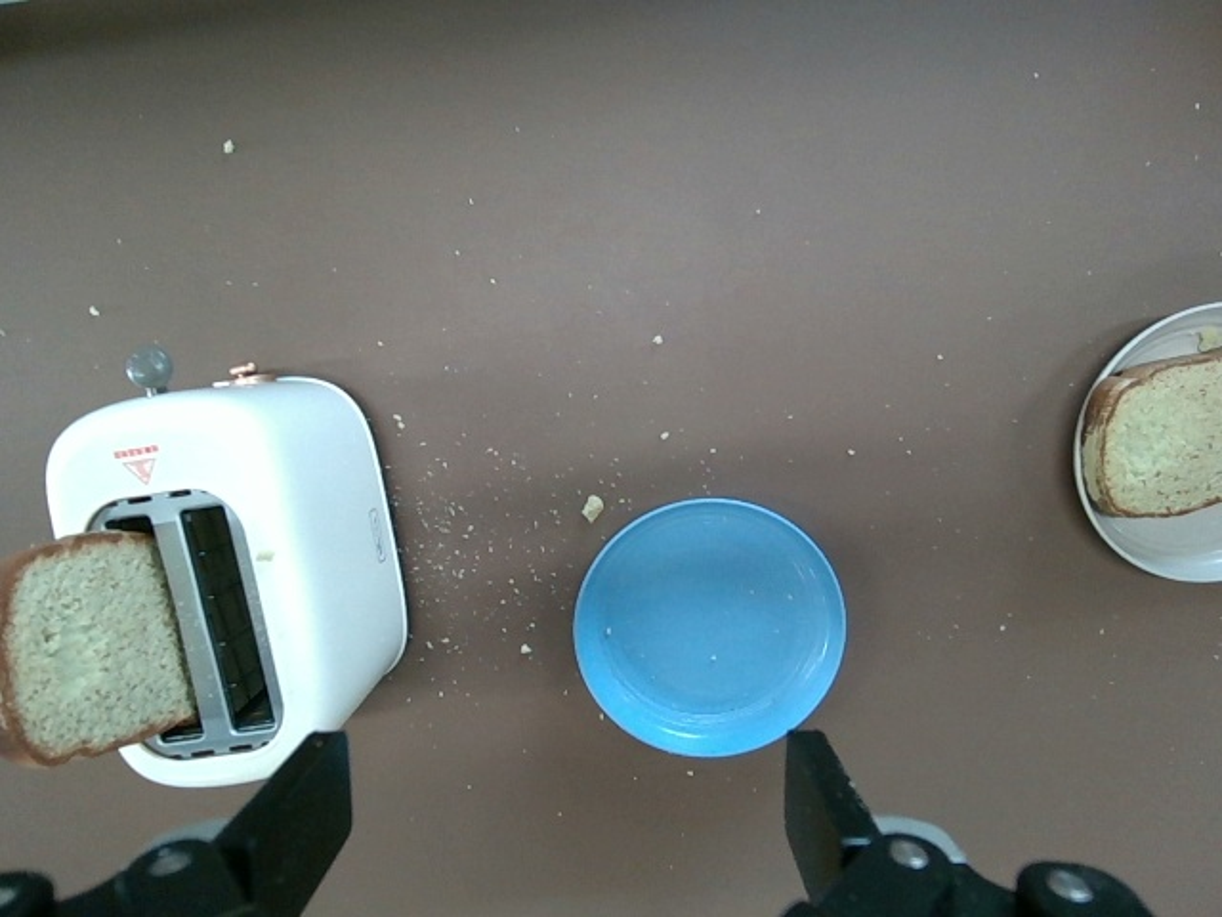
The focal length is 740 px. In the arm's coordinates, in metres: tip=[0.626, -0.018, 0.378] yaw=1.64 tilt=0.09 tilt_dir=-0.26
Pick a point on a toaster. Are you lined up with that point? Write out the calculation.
Toaster: at (252, 472)
Spot straight below the gripper: (619, 460)
Error right in the image ≈ -0.188 m
Error up in the image ≈ 0.023 m
Image right, in the arm's axes = (cos(yaw), sin(yaw)) = (cos(1.64), sin(1.64)) = (-0.069, 0.998)
Image up, in the arm's axes = (-sin(yaw), cos(yaw)) = (-0.998, -0.069)
Move = error right × image right + error up × image up = -0.188 × (-0.069, 0.998) + 0.023 × (-0.998, -0.069) = (-0.010, -0.189) m
Goal = tip + move = (0.626, -0.018) + (-0.010, -0.189) = (0.616, -0.207) m
Length of the move = √((-0.010)² + (-0.189)²) = 0.189 m
Lined up (within 0.02 m)? 0.189 ≥ 0.02, so no
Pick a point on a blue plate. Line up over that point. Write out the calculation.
Blue plate: at (711, 606)
Spot straight below the gripper: (619, 460)
Error right in the image ≈ 0.067 m
Error up in the image ≈ -0.111 m
Image right, in the arm's axes = (cos(yaw), sin(yaw)) = (cos(1.64), sin(1.64)) = (-0.069, 0.998)
Image up, in the arm's axes = (-sin(yaw), cos(yaw)) = (-0.998, -0.069)
Move = error right × image right + error up × image up = 0.067 × (-0.069, 0.998) + (-0.111) × (-0.998, -0.069) = (0.106, 0.075) m
Goal = tip + move = (0.626, -0.018) + (0.106, 0.075) = (0.732, 0.057) m
Length of the move = √(0.106² + 0.075²) = 0.130 m
Lined up before moving (within 0.02 m)? 0.130 ≥ 0.02, so no
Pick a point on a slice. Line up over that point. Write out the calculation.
Slice: at (96, 682)
Spot straight below the gripper: (619, 460)
Error right in the image ≈ -0.249 m
Error up in the image ≈ -0.070 m
Image right, in the arm's axes = (cos(yaw), sin(yaw)) = (cos(1.64), sin(1.64)) = (-0.069, 0.998)
Image up, in the arm's axes = (-sin(yaw), cos(yaw)) = (-0.998, -0.069)
Move = error right × image right + error up × image up = -0.249 × (-0.069, 0.998) + (-0.070) × (-0.998, -0.069) = (0.087, -0.244) m
Goal = tip + move = (0.626, -0.018) + (0.087, -0.244) = (0.713, -0.262) m
Length of the move = √(0.087² + (-0.244)²) = 0.259 m
Lined up before moving (within 0.02 m)? 0.259 ≥ 0.02, so no
